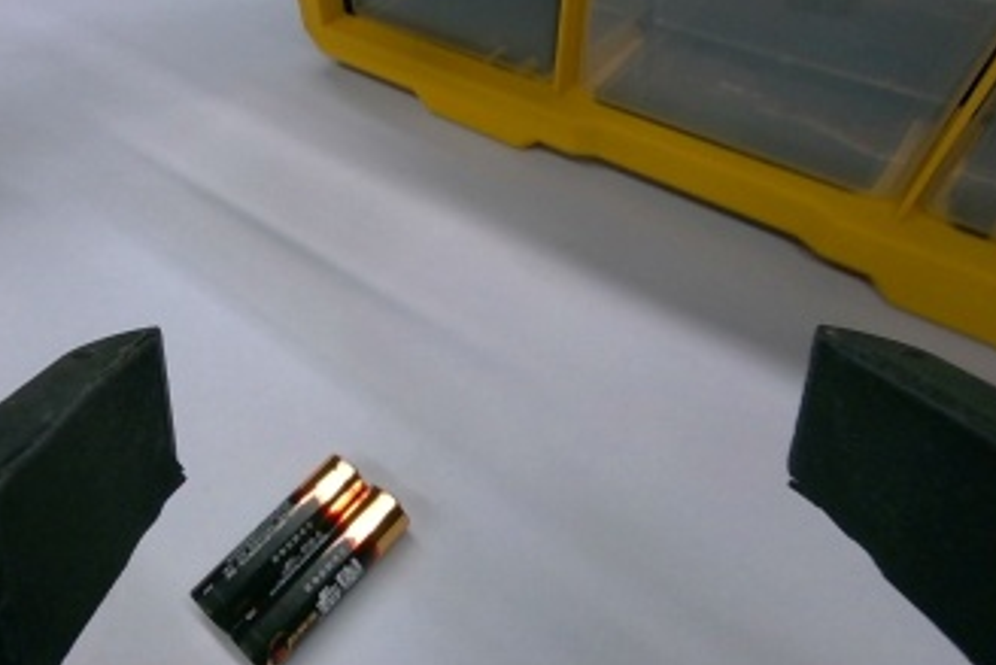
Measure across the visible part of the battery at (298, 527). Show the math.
Real size ≈ 4.8 cm
Endpoints: (208, 615), (356, 472)
Apparent size = √((356 − 208)² + (615 − 472)²) = 206 px
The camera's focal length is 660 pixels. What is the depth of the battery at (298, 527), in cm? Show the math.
Distance from the camera = focal length × real size / apparent size = 660 × 4.8 / 206 = 15.4 cm
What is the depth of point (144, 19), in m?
0.385
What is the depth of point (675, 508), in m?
0.170
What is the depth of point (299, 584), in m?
0.157
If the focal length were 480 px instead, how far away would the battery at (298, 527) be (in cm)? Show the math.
Distance from the camera = focal length × real size / apparent size = 480 × 4.8 / 206 = 11.2 cm
